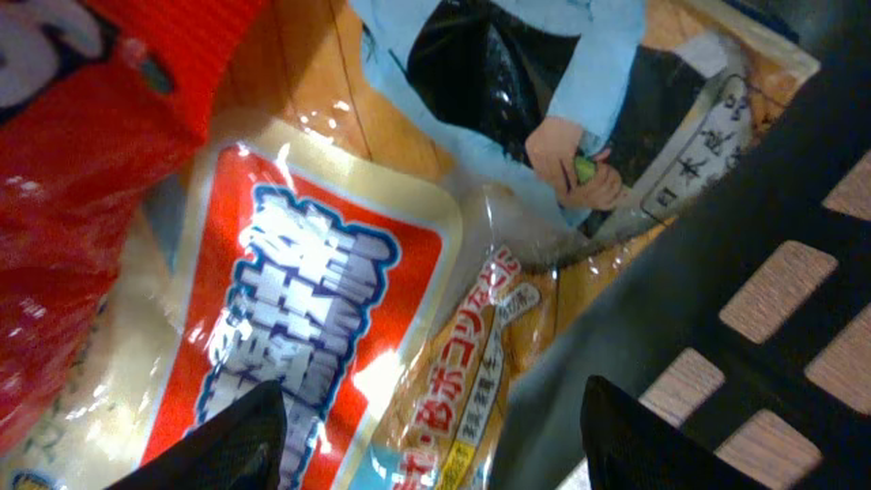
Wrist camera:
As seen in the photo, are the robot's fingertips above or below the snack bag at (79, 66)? below
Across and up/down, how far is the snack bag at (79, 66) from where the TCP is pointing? left 47 millimetres; up 68 millimetres
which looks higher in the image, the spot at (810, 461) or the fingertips the fingertips
